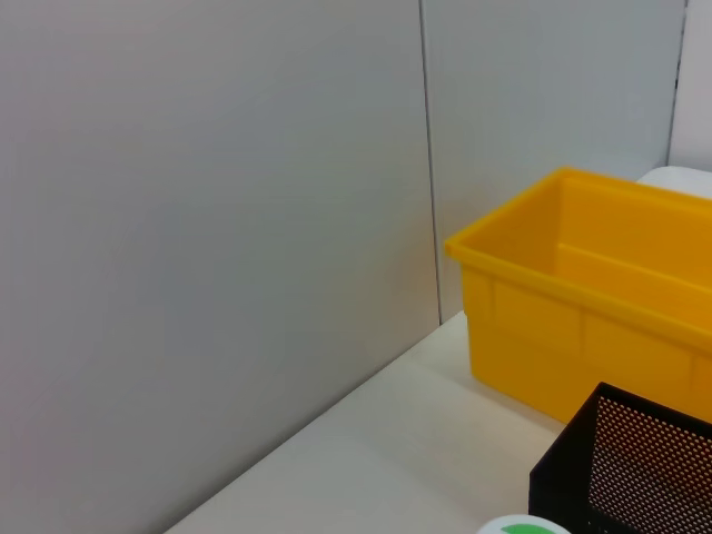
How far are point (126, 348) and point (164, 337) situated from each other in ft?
0.072

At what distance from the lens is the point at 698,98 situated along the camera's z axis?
2.451 feet

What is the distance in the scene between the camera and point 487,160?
21.15 inches

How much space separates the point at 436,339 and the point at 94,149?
317 millimetres

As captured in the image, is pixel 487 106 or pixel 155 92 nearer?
pixel 155 92

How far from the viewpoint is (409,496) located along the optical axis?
415 mm

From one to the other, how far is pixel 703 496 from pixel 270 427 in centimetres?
26.0

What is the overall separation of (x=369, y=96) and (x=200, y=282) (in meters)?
0.157

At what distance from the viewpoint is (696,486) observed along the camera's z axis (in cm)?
31.4

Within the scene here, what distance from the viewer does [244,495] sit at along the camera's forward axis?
1.413 feet

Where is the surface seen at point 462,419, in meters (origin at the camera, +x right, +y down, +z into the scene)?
(0.078, 0.103, 0.465)

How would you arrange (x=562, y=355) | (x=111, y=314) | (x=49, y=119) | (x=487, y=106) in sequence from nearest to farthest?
(x=49, y=119), (x=111, y=314), (x=562, y=355), (x=487, y=106)

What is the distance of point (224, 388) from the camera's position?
0.418 m

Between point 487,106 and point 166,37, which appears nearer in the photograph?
point 166,37

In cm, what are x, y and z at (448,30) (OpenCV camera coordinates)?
(6.8, -16.2, 45.9)

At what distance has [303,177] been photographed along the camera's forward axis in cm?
40.8

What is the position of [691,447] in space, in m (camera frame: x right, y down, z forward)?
(0.154, 0.080, 0.307)

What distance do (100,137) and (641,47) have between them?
21.74 inches

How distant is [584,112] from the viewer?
62.2 centimetres

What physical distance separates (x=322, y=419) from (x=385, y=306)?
0.311 feet

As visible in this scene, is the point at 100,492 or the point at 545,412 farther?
the point at 545,412

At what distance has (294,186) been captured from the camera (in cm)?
40.5

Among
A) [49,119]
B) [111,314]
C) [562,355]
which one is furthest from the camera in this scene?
[562,355]
